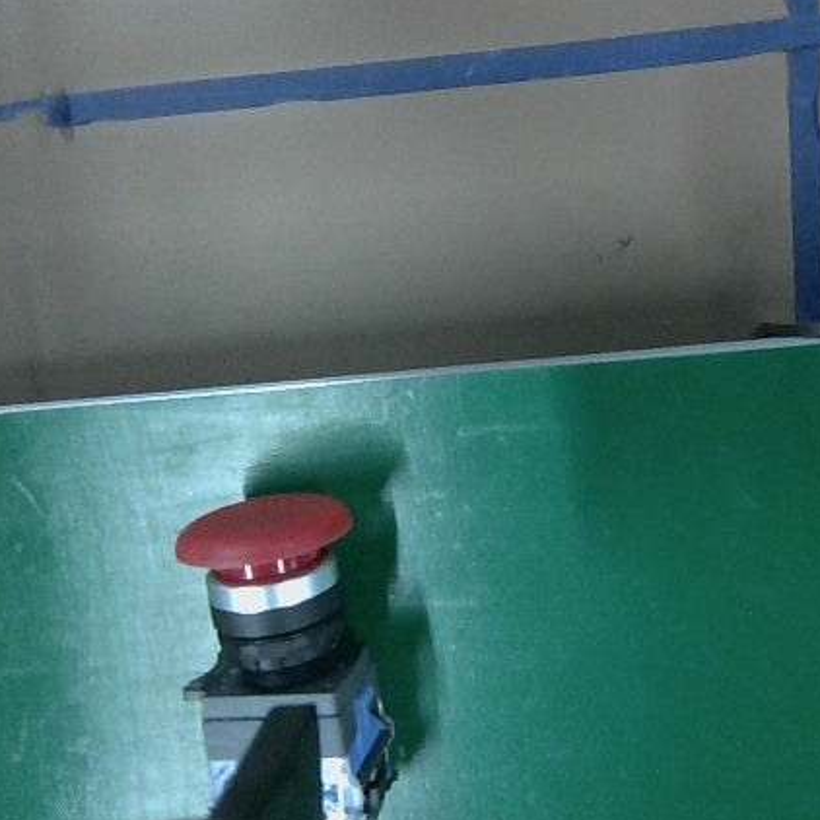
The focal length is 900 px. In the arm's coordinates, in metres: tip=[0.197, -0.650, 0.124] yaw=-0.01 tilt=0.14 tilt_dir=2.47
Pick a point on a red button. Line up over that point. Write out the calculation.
Red button: pixel (261, 541)
Where the gripper would land: (599, 625)
Offset right in the picture: about -0.073 m
Offset up in the picture: about 0.026 m
Picture right, in the arm's axes = (cos(yaw), sin(yaw)) = (cos(-0.01), sin(-0.01)) = (1.000, -0.010)
Picture up, in the arm's axes = (-sin(yaw), cos(yaw)) = (0.010, 1.000)
Move = offset right * picture right + offset up * picture up = -0.073 * (1.000, -0.010) + 0.026 * (0.010, 1.000) = (-0.073, 0.027) m
New position = tip + move = (0.197, -0.650) + (-0.073, 0.027) = (0.124, -0.623) m
Distance to move = sqrt((-0.073)^2 + 0.027^2) = 0.078 m
Already lined up (within 0.02 m)? 0.078 >= 0.02, so no
